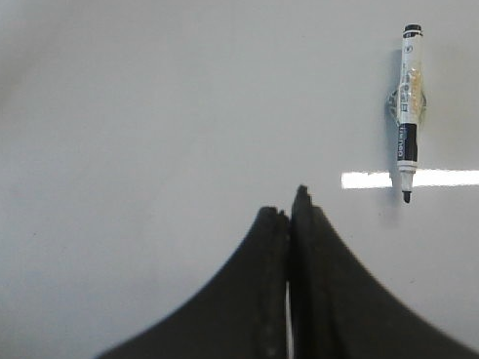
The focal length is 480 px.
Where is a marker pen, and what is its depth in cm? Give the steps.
Pixel: (410, 104)
Endpoints: (409, 24), (409, 201)
Span in pixels = 201 - 24 = 177 px
Physical span ≈ 13.5 cm
Distance from the camera = focal length * physical span / span in pixels = 480 * 13.5 / 177 = 36.6 cm
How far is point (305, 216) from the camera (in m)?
0.110
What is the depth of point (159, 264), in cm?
36.3
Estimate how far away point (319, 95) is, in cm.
38.5
